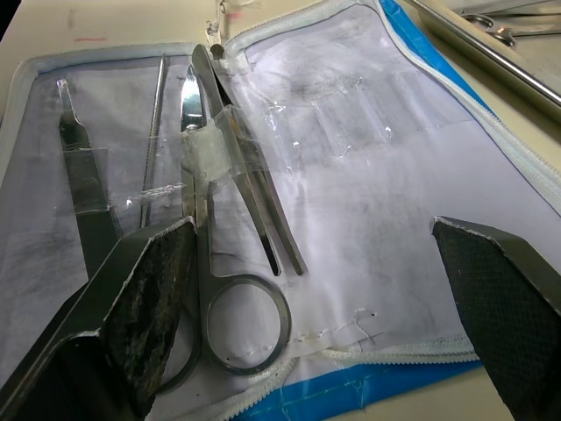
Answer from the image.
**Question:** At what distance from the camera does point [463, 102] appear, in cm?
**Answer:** about 13.3 cm

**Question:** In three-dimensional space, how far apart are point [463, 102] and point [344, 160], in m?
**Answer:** about 0.057 m

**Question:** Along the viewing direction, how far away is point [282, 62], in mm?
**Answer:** about 147 mm

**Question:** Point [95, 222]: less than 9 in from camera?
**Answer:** yes

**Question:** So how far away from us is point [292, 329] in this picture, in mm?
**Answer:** about 86 mm

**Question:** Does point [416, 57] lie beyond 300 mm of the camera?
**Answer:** no

